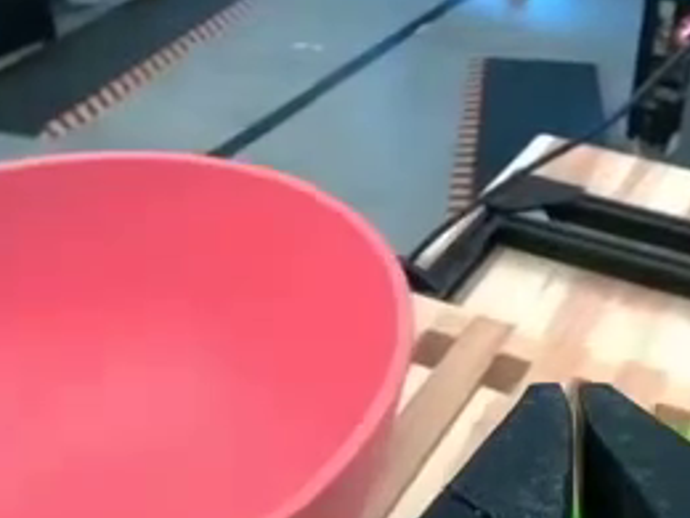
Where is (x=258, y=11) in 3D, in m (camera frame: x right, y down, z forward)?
(-0.328, -0.991, 3.571)

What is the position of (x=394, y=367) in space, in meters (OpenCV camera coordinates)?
(0.010, 0.020, 0.161)

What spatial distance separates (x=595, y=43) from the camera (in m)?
3.22

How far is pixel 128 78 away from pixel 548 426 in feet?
10.21

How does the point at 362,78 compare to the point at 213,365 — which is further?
the point at 362,78

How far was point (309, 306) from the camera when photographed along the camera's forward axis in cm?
22.1

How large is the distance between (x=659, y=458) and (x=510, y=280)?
518 mm

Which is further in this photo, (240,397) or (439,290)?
(439,290)

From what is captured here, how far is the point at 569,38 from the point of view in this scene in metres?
3.28

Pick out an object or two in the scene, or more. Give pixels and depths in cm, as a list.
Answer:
- red bowl (9, 426): 24.0 cm

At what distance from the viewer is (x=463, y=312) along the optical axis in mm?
301

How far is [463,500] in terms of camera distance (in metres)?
0.07

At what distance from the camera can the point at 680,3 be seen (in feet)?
7.33

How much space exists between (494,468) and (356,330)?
0.12 m

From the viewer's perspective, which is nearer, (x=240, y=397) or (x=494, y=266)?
(x=240, y=397)

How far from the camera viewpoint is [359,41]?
129.43 inches

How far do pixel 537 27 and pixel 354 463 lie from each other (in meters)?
3.44

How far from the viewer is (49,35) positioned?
3.35 m
